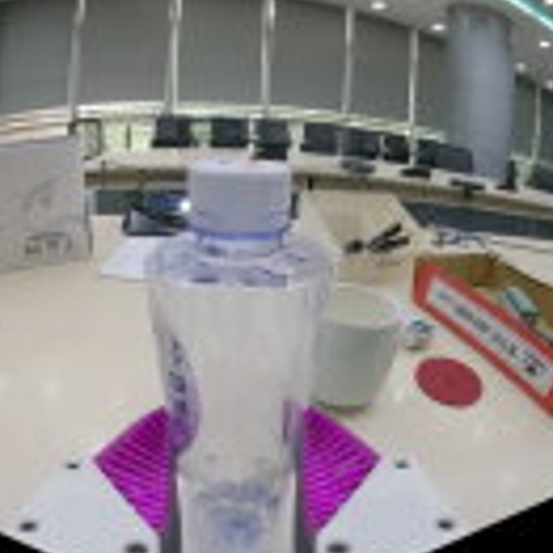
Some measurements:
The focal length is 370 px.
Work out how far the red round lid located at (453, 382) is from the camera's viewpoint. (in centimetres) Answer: 38.5 cm
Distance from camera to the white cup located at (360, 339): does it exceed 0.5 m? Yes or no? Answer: no
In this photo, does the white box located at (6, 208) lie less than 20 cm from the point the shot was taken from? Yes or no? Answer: no
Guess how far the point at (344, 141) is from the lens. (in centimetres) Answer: 519.1 cm
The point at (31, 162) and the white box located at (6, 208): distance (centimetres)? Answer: 9.0 cm
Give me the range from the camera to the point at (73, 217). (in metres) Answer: 0.567 m
